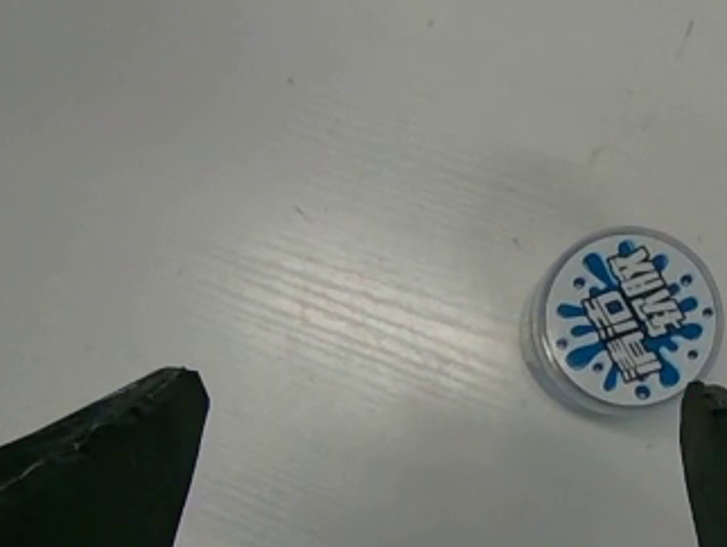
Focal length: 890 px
**Question:** Using depth, how far is point (576, 75) from point (549, 170)? Answer in a sentence.
**Answer:** The 3D distance between point (576, 75) and point (549, 170) comes to 1.7 inches.

**Question:** the depth at point (549, 170)? Answer in a sentence.
**Answer:** The distance from the camera to point (549, 170) is 14.5 inches.

**Question:** For this image, determine the depth of point (143, 331). Answer in a sentence.
**Answer:** Measured from the camera, point (143, 331) is 14.8 inches away.

